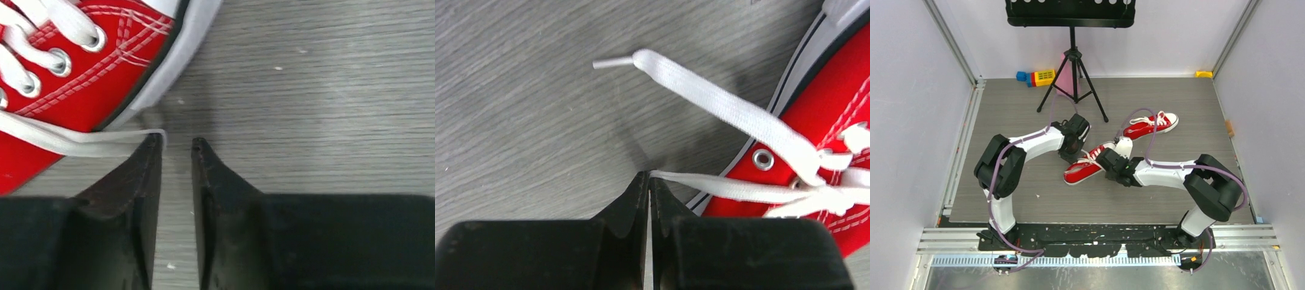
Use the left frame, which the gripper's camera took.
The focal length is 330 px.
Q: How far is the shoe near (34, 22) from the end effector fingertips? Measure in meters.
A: It's 0.076 m.
